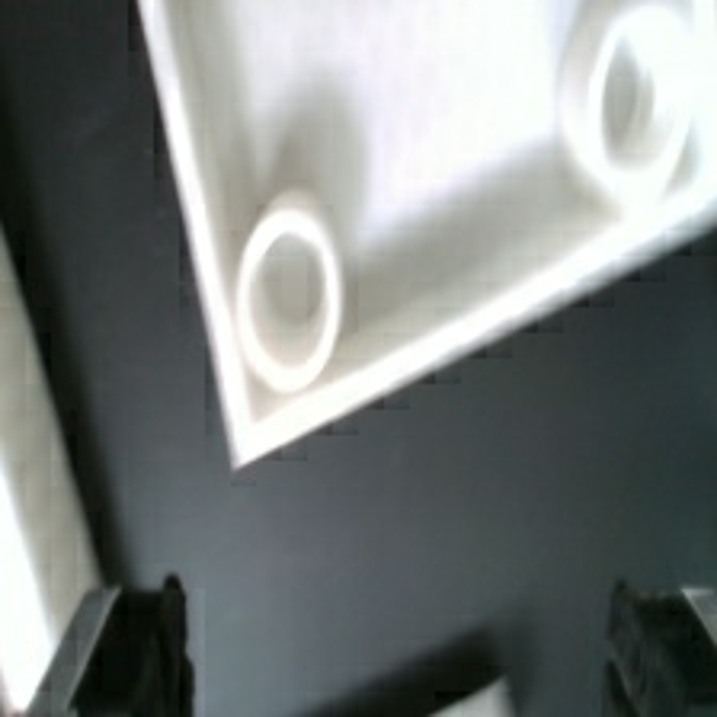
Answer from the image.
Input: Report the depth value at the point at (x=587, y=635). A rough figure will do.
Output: 22 centimetres
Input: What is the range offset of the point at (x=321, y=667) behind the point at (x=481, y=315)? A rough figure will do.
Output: 5 centimetres
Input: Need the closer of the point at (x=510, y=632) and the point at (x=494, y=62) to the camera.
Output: the point at (x=494, y=62)
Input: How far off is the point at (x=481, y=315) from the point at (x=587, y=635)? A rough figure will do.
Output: 11 centimetres
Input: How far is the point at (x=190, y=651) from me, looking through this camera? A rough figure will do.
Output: 21 centimetres
